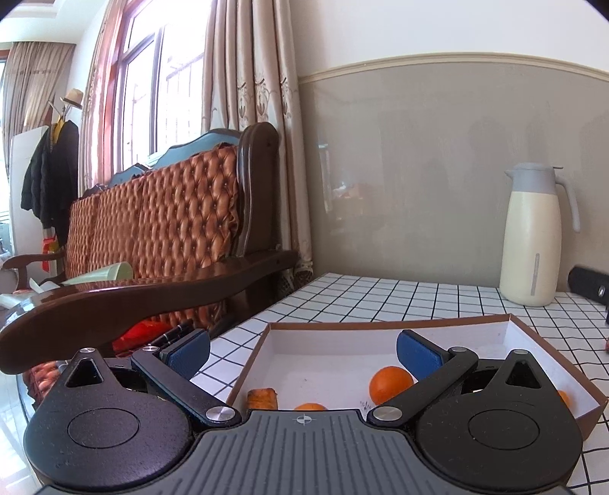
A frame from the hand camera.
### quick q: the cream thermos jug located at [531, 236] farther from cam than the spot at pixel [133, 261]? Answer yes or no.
no

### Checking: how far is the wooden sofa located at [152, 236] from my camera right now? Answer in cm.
79.4 cm

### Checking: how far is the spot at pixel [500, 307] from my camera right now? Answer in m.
0.437 m

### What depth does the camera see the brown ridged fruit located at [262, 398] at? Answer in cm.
22.8 cm

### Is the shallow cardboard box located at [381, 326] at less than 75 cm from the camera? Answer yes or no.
yes

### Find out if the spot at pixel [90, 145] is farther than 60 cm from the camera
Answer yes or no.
yes

